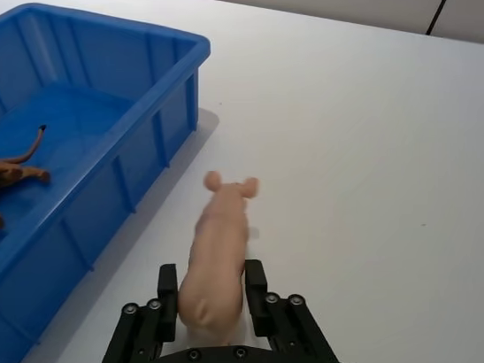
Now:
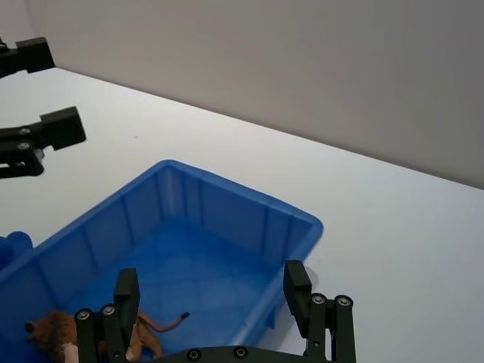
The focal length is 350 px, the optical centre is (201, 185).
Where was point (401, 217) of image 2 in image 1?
[305, 56]
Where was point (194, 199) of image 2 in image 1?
[71, 51]
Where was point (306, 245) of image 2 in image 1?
[189, 60]
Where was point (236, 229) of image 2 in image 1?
[124, 78]
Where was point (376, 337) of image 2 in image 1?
[278, 159]
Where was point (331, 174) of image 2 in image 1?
[234, 27]
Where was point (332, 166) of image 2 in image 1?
[235, 20]
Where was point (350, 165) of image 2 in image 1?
[254, 16]
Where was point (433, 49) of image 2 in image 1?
out of view
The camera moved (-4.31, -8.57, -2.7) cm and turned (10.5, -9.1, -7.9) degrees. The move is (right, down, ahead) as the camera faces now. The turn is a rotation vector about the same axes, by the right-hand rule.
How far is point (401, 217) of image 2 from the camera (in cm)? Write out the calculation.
Match in image 1: (305, 56)
Lens distortion: small
Corrected for the turn = (305, 56) rotated by (-10.5, 9.1, 7.9) degrees = (376, 138)
Disparity in y = 138 − 217 = -79 px
Pixels from centre = 138 − 185 = -47 px
Depth = (focal length × move down − pixels from centre × move ahead) ÷ disparity = (350 × (-8.57) − (-47) × (-2.7)) ÷ (-79) = (-2999.5 − 126.9) ÷ (-79) = -3126.4 ÷ (-79) = 39.6 cm
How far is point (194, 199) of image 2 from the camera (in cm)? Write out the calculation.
Match in image 1: (71, 51)
Lens distortion: small
Corrected for the turn = (71, 51) rotated by (-10.5, 9.1, 7.9) degrees = (150, 113)
Disparity in y = 113 − 199 = -86 px
Pixels from centre = 113 − 185 = -72 px
Depth = (focal length × move down − pixels from centre × move ahead) ÷ disparity = (350 × (-8.57) − (-72) × (-2.7)) ÷ (-86) = (-2999.5 − 194.4) ÷ (-86) = -3193.9 ÷ (-86) = 37.1 cm
